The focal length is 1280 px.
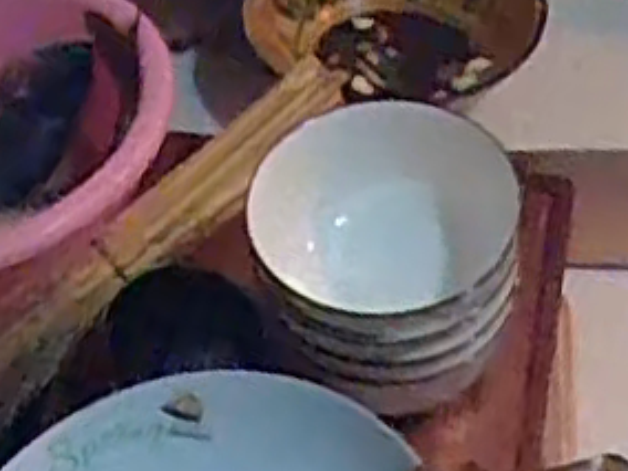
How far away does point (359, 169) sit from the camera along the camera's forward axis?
2.069 feet

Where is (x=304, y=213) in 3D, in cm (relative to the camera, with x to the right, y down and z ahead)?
(-0.5, -1.1, 61.8)

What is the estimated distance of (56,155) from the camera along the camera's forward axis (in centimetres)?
78.8

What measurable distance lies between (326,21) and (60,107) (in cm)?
19.9

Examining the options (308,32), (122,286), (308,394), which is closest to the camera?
(308,394)

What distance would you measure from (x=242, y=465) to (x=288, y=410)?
0.108ft

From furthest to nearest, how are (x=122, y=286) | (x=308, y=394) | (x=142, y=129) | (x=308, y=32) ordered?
(x=308, y=32) > (x=142, y=129) > (x=122, y=286) > (x=308, y=394)

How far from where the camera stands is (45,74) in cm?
78.0

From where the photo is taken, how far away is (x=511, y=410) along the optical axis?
0.668 meters

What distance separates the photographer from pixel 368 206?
63.1 centimetres

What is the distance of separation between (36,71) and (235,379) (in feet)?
0.897

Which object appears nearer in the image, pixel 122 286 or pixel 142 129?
pixel 122 286

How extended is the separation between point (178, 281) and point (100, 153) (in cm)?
14.9

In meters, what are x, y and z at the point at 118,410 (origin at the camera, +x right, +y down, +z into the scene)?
(-0.092, 0.082, 0.609)

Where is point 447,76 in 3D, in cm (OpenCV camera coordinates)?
(8.9, -10.6, 85.2)

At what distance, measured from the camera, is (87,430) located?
23.89 inches

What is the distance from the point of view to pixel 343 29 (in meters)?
0.875

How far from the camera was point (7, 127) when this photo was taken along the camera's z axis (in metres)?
0.784

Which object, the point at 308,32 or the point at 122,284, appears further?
the point at 308,32

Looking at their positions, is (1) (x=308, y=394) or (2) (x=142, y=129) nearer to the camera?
(1) (x=308, y=394)

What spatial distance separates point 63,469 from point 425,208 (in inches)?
8.49

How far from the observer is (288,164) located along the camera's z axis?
2.008ft

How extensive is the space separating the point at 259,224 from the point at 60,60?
0.236 m
